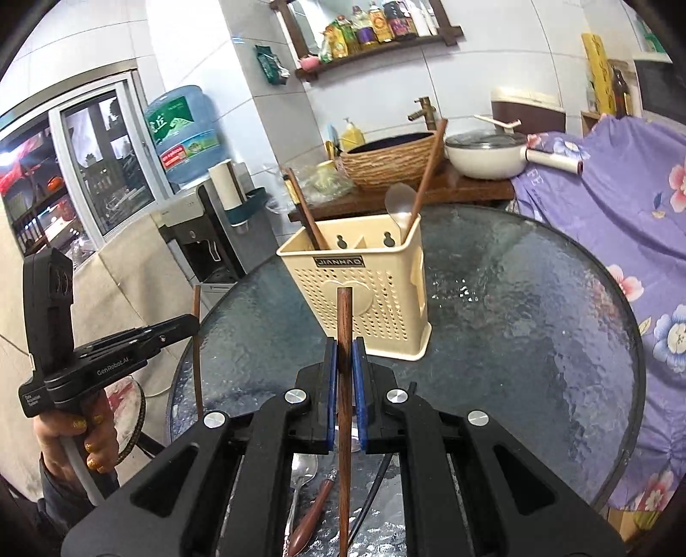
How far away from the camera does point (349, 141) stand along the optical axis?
109.0cm

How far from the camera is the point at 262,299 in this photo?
20.41 inches

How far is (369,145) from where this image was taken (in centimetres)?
101.9

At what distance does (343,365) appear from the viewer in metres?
0.113

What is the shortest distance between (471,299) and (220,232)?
2.799 feet

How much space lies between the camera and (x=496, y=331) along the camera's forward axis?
286 millimetres

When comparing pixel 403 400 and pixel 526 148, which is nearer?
pixel 403 400

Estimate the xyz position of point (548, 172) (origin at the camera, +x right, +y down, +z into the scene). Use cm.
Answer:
(58.0, -29.5, 53.2)

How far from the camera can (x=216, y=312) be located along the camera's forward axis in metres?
0.534

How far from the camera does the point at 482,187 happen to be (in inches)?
26.05

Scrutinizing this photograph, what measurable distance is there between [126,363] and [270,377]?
9.56 inches

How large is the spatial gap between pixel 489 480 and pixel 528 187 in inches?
31.82

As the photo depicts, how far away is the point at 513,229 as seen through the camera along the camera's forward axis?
1.471 feet

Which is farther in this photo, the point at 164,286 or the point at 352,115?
the point at 352,115

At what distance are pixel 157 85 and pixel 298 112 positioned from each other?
77.0 cm

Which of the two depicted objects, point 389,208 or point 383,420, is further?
point 389,208

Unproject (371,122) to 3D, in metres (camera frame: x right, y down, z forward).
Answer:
(0.132, -0.715, 1.071)
